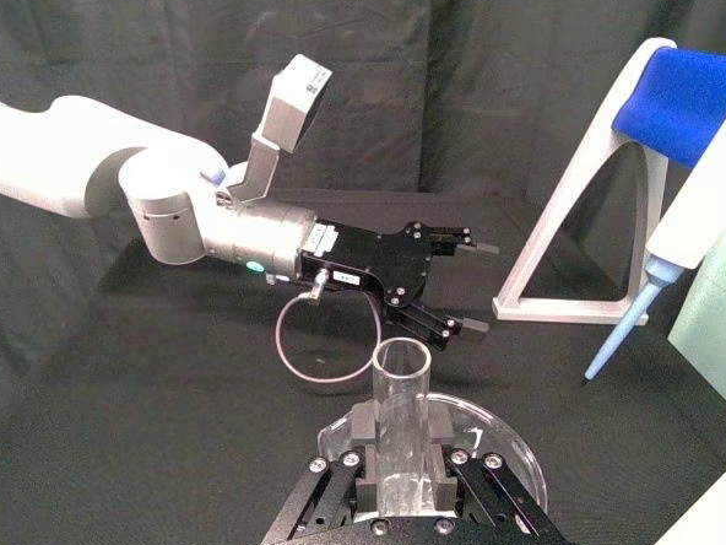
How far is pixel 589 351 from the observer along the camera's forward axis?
478 mm

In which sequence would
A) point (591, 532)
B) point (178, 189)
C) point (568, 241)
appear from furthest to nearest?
1. point (568, 241)
2. point (178, 189)
3. point (591, 532)

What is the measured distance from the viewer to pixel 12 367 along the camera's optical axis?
952 mm

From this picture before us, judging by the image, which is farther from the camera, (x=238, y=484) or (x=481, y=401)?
(x=481, y=401)

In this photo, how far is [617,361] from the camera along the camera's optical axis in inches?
18.44

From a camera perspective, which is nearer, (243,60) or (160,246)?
(160,246)

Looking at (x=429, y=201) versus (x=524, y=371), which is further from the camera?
(x=429, y=201)

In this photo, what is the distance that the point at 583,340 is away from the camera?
19.41 inches

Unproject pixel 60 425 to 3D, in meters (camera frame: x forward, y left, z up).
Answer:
(0.359, 0.226, -0.114)

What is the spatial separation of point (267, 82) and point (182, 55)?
0.130 metres

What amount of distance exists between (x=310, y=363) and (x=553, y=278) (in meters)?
0.336

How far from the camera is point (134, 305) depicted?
49.3cm

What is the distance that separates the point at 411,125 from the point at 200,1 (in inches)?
13.74

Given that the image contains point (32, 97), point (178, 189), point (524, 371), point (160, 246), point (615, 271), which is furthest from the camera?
point (615, 271)

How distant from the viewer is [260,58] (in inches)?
27.62

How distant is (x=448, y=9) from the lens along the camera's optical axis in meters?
0.684

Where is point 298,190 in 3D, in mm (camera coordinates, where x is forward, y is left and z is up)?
(793, 106, 134)

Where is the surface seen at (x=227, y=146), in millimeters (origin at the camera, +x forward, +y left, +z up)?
(773, 218, 202)

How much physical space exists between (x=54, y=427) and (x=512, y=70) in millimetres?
719

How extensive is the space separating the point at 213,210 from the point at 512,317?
1.054 feet

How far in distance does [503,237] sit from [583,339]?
0.737 ft

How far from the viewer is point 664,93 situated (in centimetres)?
35.8

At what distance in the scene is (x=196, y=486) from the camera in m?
0.324
